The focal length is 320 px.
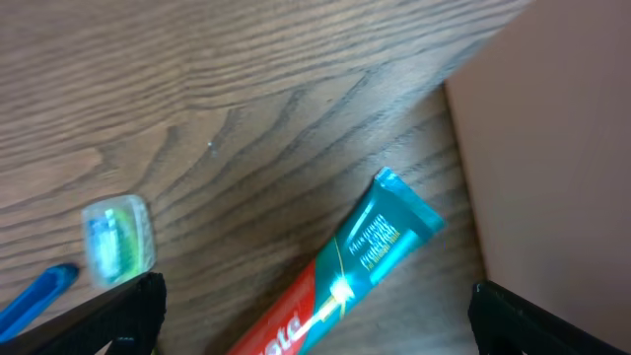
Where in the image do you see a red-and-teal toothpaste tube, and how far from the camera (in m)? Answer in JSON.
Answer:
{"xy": [347, 274], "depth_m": 0.132}

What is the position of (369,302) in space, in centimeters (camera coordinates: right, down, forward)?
(2.4, 5.6, 14.4)

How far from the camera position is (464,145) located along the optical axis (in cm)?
14.0

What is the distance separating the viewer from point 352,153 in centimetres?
14.7

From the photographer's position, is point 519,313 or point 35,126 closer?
point 519,313

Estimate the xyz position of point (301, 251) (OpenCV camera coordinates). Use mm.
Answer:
(-7, 34, 148)

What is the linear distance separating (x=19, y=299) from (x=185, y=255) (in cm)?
8.4

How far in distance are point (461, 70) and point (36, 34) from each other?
0.208 meters

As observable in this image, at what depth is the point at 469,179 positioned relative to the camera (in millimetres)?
140

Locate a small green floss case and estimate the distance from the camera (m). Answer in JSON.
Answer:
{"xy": [116, 240], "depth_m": 0.136}

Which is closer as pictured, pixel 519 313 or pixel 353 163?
pixel 519 313

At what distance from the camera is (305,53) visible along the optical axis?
0.149m

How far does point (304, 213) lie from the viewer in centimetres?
14.8

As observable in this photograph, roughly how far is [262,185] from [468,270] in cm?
10.0

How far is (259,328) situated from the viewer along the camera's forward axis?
0.136m

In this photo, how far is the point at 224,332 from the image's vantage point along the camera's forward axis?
150 mm

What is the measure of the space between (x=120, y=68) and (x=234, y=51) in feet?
0.191

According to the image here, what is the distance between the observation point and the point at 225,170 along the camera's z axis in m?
0.152
